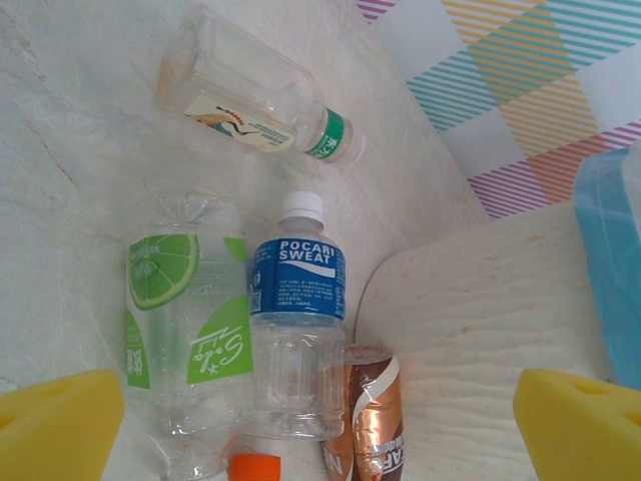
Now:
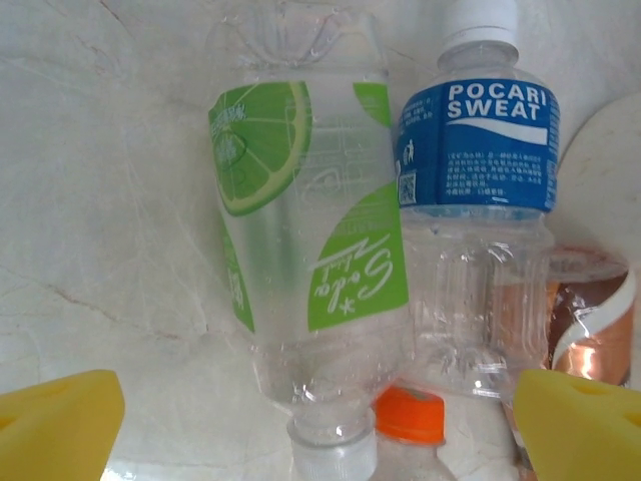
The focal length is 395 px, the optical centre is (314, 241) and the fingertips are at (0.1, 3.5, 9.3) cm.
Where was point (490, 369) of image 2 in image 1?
[304, 417]
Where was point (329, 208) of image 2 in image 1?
[206, 307]
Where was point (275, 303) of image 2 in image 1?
[167, 364]
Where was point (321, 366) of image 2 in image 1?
[193, 408]
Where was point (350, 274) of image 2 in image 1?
[215, 348]
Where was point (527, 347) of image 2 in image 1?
[328, 404]
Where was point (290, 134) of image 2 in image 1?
[186, 263]
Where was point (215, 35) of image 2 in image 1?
[145, 204]
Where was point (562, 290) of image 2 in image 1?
[354, 369]
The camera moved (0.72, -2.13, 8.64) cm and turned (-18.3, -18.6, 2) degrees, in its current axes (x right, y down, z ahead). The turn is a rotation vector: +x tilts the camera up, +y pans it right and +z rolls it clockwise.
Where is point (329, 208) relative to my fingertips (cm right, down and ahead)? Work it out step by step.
Same point in image 1: (206, 307)
Lens distortion: small
Without the rotation = (206, 307) rotated by (18.3, 18.6, -2) degrees = (338, 180)
Shift in y = 180 - 208 = -28 px
Pixels from centre = 180 - 241 = -61 px
Depth = (focal length * move down - pixels from centre * move ahead) / shift = (395 * (-2.13) - (-61) * 8.64) / (-28) = (-841.35 - (-527.04)) / (-28) = -314.31 / (-28) = 11.2 cm
Right of the camera = (x - centre x) * depth / focal length = (329 - 314) * 11.2 / 395 = 0.4 cm
Down from the camera = (y - centre y) * depth / focal length = (208 - 241) * 11.2 / 395 = -0.9 cm
From the fingertips = (right, down, depth) - fingertips = (0.4, -0.9, 11.2) - (0.1, 3.5, 9.3) = (0.3, -4.4, 1.9) cm
Would the fingertips close on that exact spot? no
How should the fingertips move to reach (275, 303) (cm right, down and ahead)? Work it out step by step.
Same point in image 1: (167, 364)
Lens distortion: small
Without the rotation = (167, 364) rotated by (18.3, 18.6, -2) degrees = (307, 232)
Shift in y = 232 - 303 = -71 px
Pixels from centre = 232 - 241 = -9 px
Depth = (focal length * move down - pixels from centre * move ahead) / shift = (395 * (-2.13) - (-9) * 8.64) / (-71) = (-841.35 - (-77.76)) / (-71) = -763.59 / (-71) = 10.8 cm
Right of the camera = (x - centre x) * depth / focal length = (275 - 314) * 10.8 / 395 = -1.1 cm
Down from the camera = (y - centre y) * depth / focal length = (303 - 241) * 10.8 / 395 = 1.7 cm
From the fingertips = (right, down, depth) - fingertips = (-1.1, 1.7, 10.8) - (0.1, 3.5, 9.3) = (-1.2, -1.8, 1.5) cm
Would the fingertips close on that exact spot? no
